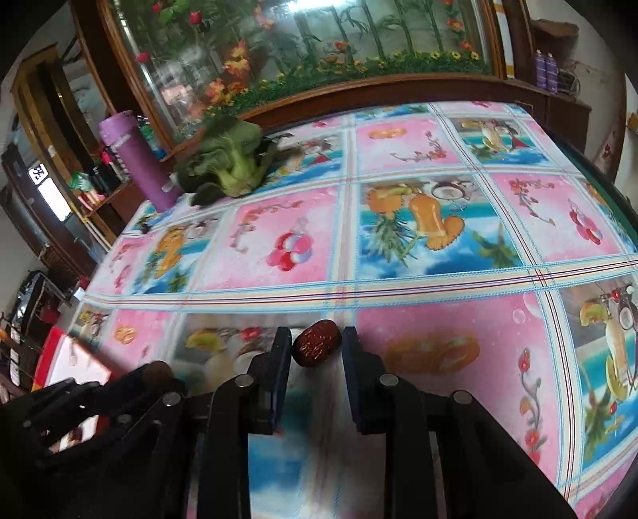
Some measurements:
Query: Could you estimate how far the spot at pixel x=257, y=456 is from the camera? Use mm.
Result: 106 millimeters
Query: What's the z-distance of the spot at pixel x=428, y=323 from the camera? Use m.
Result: 0.13 meters
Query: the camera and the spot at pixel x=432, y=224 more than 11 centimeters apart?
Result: yes
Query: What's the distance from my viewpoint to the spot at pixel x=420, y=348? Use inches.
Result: 5 inches
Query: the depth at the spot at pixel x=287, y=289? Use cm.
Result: 18 centimeters
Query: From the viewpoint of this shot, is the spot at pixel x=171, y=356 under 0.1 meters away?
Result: no
